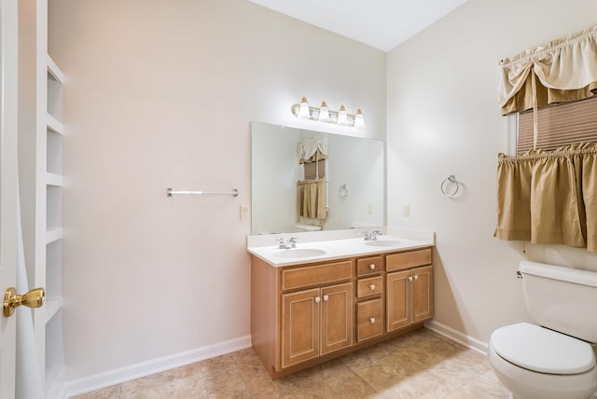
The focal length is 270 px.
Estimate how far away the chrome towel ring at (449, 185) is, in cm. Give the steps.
Endpoints: (442, 193), (458, 180)
Actual span ≈ 18.1 cm
Apparent span = √((458 − 442)² + (193 − 180)²) = 21 px
Distance from the camera = focal length × actual span / apparent span = 270 × 18.1 / 21 = 232.7 cm
